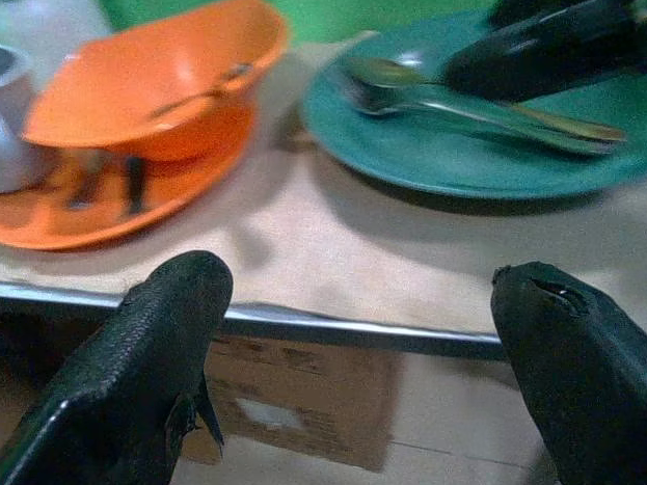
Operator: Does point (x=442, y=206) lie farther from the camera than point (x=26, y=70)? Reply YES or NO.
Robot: NO
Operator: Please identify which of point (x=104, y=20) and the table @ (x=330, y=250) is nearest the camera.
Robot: The table @ (x=330, y=250)
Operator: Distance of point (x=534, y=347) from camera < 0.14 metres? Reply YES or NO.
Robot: YES
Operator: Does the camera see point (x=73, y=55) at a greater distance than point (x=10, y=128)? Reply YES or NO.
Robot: YES
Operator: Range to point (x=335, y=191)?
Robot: 0.236 metres
